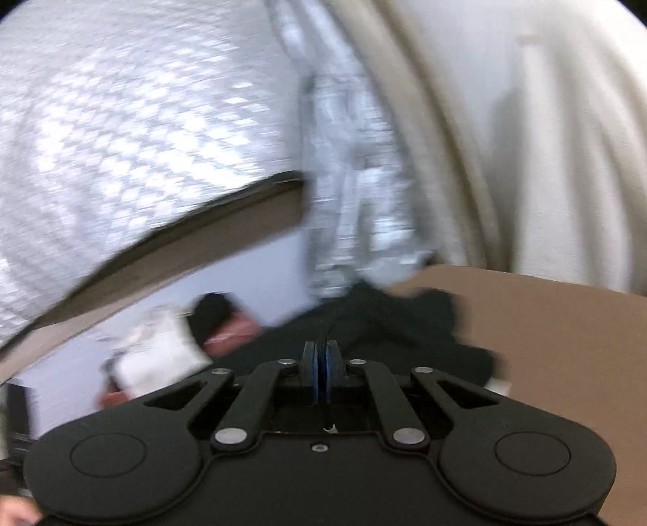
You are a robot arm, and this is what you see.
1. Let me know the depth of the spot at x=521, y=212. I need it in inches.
23.6
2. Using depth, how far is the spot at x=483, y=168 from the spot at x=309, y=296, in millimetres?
777
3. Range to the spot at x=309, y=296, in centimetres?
101.5
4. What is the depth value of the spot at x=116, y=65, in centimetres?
56.9
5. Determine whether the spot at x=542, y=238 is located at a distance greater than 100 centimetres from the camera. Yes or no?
no
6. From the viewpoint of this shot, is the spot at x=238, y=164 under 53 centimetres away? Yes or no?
no
